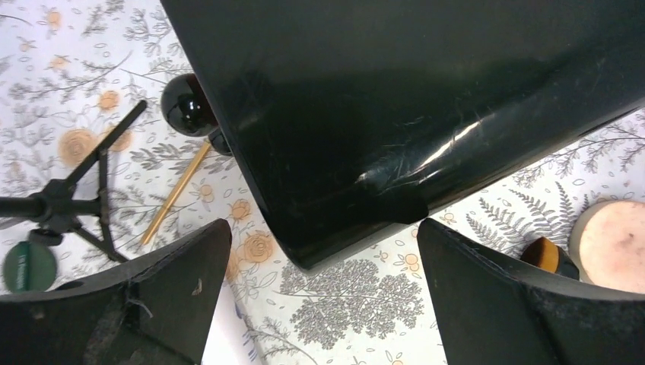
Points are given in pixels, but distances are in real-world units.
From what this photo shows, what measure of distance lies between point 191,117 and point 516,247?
0.957 ft

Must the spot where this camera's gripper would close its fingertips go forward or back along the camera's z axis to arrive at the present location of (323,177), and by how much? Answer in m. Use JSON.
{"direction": "back", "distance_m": 0.025}

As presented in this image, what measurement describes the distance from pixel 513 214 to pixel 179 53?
1.170 feet

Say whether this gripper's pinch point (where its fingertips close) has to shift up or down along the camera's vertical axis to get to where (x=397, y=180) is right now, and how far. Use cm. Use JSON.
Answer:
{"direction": "up", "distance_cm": 2.0}

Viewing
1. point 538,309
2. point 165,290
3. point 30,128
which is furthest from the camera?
point 30,128

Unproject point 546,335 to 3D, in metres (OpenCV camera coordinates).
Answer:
(0.043, 0.029, 0.063)

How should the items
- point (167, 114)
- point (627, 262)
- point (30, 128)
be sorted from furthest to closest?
point (30, 128)
point (627, 262)
point (167, 114)

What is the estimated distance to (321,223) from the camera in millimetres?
126

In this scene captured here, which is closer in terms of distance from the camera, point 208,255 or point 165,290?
point 165,290

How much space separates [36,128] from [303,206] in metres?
0.351

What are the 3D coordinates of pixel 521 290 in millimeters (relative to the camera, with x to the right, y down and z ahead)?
(43, 23, 71)

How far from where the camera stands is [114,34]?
329 millimetres

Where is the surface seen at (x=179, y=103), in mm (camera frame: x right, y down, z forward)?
(-69, -39, 153)

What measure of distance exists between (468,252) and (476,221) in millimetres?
223

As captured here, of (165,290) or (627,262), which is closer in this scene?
(165,290)

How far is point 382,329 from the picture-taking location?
29.7 cm

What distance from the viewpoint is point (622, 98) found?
12.5 centimetres

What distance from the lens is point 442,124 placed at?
0.123 metres

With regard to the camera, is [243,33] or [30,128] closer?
[243,33]

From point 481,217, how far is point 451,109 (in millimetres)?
211

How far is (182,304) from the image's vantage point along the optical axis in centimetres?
10.0

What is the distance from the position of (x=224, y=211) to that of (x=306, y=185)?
0.683ft

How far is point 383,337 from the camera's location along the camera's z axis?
0.297 m

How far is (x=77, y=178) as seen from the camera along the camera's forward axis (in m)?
0.266

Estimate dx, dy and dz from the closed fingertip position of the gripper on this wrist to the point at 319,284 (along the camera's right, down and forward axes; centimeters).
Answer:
(-0.5, 7.2, 15.3)

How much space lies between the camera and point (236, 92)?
0.409ft

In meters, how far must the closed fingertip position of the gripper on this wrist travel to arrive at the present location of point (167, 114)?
0.092
